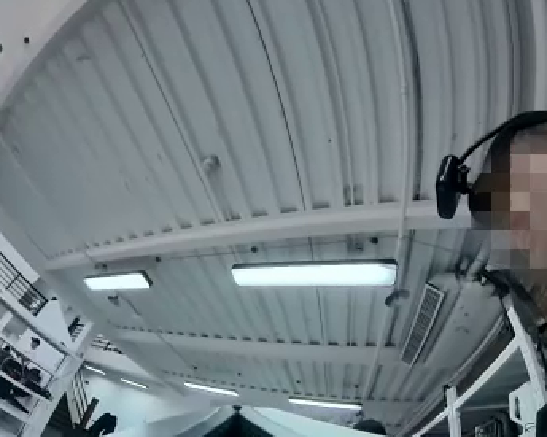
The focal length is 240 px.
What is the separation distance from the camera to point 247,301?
8.497 feet

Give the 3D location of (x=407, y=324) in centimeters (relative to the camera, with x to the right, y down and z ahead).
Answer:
(151.9, 107.4, 234.1)

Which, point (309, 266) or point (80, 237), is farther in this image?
point (80, 237)

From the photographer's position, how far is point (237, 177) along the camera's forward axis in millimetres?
1807

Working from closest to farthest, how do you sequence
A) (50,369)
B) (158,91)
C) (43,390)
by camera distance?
(158,91) < (43,390) < (50,369)

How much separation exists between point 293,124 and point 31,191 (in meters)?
3.08

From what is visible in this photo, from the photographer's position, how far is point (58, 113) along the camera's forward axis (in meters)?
1.63

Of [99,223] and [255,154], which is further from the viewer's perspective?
[99,223]

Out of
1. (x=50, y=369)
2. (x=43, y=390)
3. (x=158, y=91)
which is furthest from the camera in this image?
(x=50, y=369)

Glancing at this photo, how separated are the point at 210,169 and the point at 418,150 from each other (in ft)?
4.59

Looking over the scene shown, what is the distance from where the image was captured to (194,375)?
4.53 meters

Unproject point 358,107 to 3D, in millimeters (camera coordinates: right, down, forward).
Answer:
(506, -672, 1442)

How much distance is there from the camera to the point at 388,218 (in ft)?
5.14

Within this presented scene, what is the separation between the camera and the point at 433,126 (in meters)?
1.41

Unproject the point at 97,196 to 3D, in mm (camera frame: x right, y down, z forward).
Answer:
(-1723, -317, 2078)

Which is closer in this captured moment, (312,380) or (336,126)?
(336,126)

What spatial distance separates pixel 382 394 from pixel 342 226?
3759 millimetres

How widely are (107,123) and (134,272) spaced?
1.40 metres

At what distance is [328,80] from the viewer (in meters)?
1.40

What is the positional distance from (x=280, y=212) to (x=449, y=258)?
4.727 feet

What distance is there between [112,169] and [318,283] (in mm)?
1989

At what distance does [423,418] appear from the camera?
9.760 feet

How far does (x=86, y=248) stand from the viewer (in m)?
2.56
